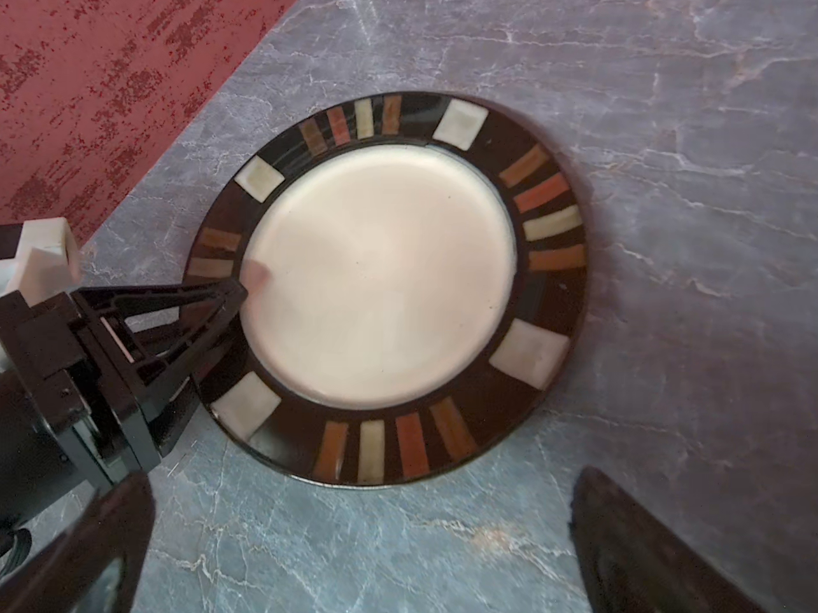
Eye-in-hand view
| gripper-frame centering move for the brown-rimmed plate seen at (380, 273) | right by 0.012 metres, down by 0.027 metres |
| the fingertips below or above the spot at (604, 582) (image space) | above |
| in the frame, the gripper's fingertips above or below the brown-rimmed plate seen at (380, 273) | below |
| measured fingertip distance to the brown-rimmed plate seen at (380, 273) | 0.153 metres |
